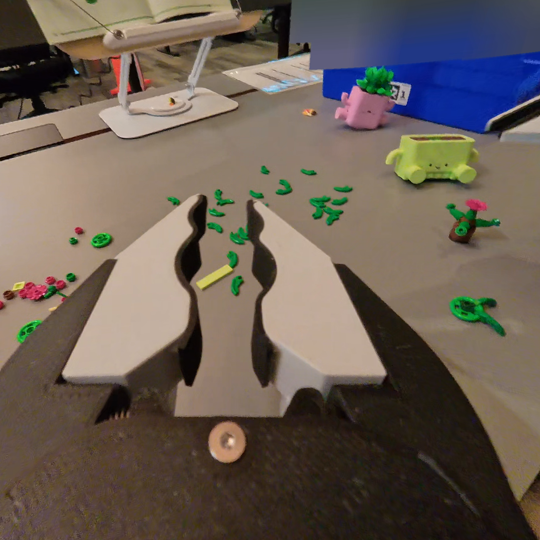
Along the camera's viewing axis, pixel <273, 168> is 38.2 cm out.
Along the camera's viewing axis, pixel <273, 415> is 19.2 cm out.
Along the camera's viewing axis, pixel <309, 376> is 7.1 cm out.
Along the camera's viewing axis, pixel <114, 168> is 38.0 cm out.
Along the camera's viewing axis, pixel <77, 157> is 39.9 cm out.
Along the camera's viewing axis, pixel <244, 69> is 70.7 cm out.
